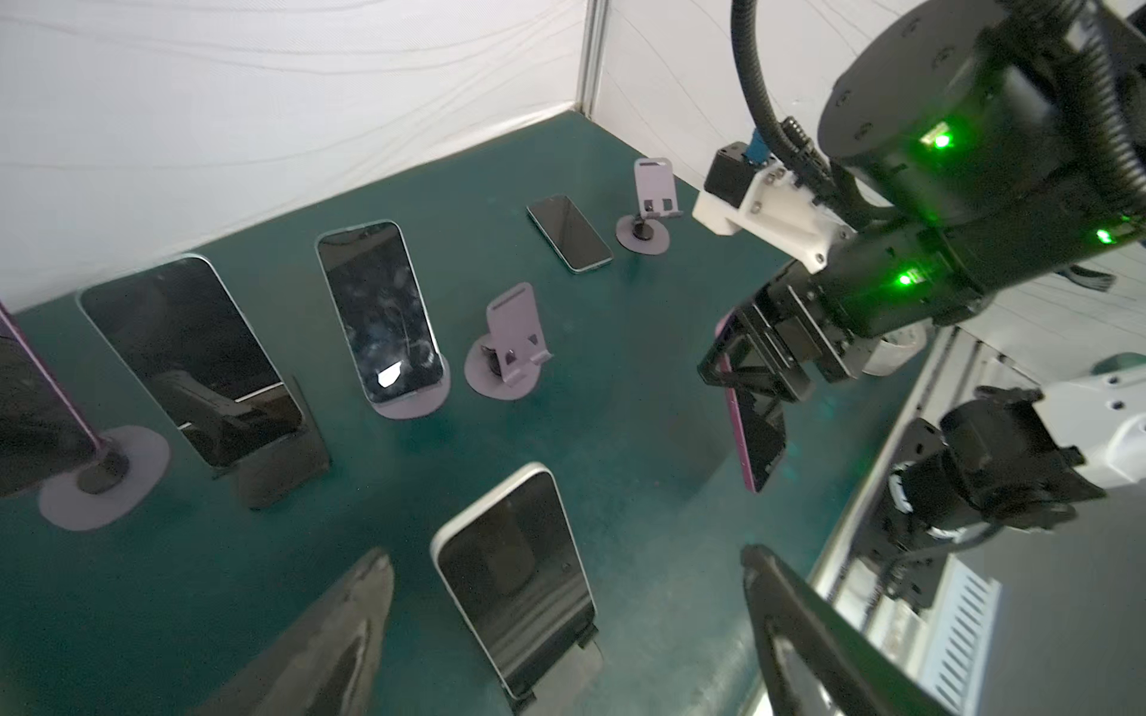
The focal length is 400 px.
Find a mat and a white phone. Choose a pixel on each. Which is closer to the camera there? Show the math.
Mat: at (619, 403), depth ≈ 44.6 cm
White phone: at (515, 576), depth ≈ 22.6 cm
Depths: 22.6 < 44.6
Closer: white phone
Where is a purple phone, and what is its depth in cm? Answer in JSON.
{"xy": [760, 434], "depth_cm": 32.4}
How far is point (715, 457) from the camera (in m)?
0.422
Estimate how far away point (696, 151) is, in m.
0.739
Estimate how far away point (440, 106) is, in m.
0.631
